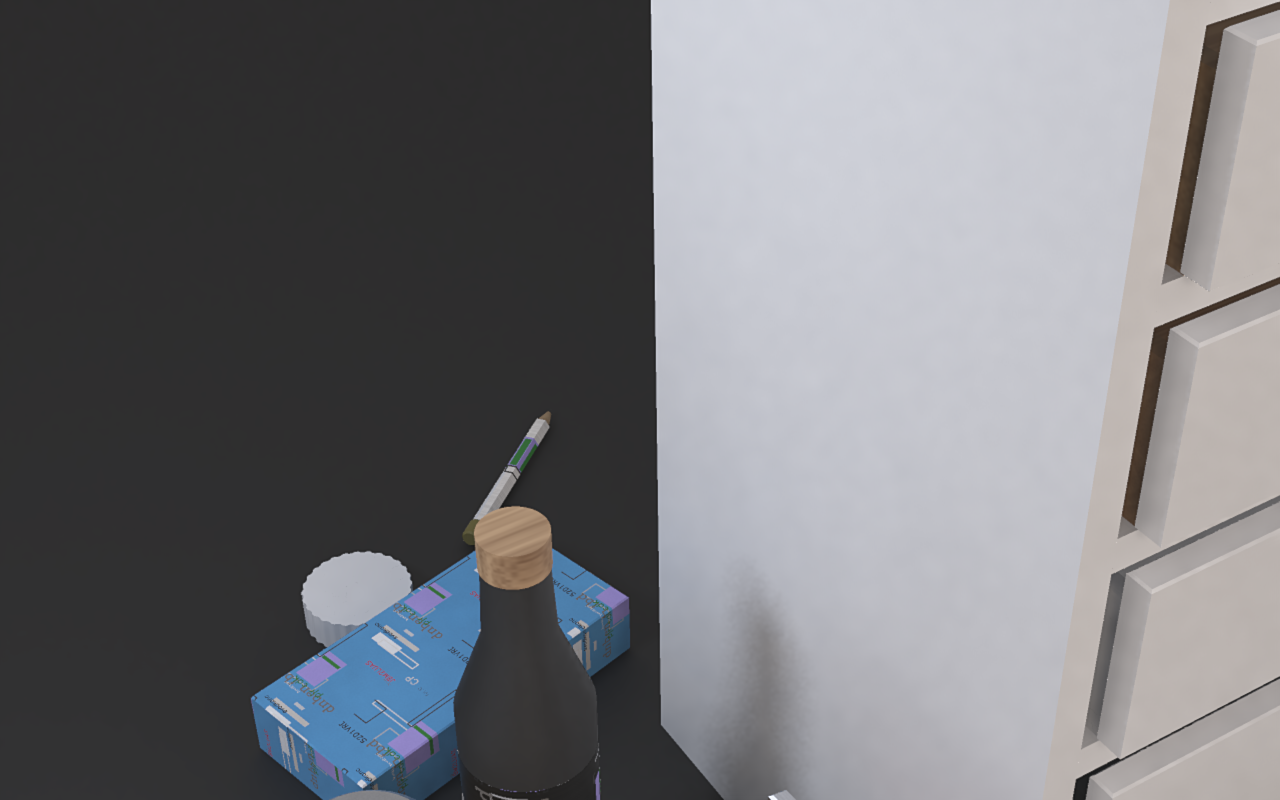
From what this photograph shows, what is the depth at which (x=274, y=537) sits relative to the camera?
3.639 ft

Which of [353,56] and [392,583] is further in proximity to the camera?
[353,56]

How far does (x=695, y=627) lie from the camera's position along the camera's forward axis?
0.909 m

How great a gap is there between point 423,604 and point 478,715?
0.734 ft

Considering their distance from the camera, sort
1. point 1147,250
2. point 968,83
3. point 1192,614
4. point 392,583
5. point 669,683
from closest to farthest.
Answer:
1. point 1147,250
2. point 968,83
3. point 1192,614
4. point 669,683
5. point 392,583

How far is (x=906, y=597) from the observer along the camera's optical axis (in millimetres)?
726

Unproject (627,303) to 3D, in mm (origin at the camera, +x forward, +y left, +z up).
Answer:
(1295, 8, 64)

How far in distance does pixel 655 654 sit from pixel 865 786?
0.238 metres

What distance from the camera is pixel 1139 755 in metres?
0.706

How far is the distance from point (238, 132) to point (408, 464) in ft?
1.461

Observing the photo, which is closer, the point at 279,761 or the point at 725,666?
the point at 725,666

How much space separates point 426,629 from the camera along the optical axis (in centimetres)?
99.2

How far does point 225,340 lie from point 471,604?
1.150ft

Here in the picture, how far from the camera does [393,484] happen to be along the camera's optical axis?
3.759 ft

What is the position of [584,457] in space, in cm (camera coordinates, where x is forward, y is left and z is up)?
(116.3, 3.3, -3.4)

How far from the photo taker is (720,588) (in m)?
0.870

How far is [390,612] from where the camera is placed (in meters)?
1.003
